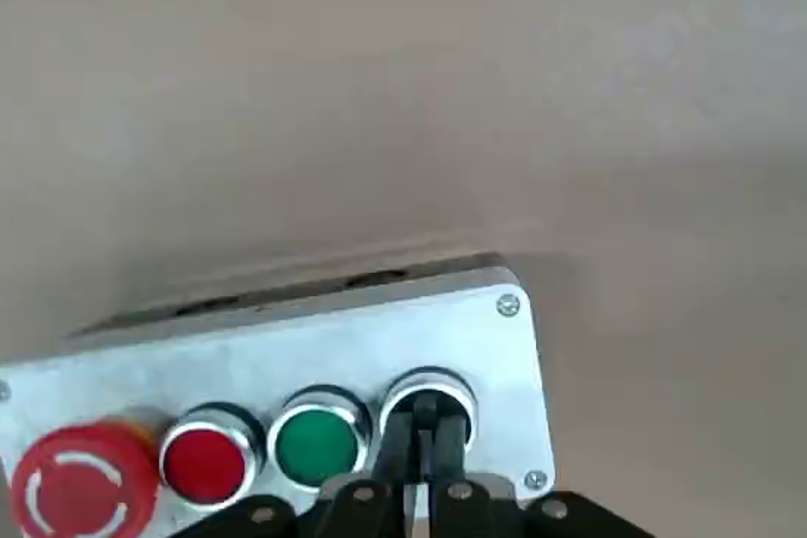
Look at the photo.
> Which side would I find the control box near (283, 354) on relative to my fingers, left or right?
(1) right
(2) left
2
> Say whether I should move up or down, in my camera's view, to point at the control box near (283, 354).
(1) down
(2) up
2
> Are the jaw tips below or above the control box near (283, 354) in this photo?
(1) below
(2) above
1
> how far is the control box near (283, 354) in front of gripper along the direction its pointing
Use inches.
0.6 inches
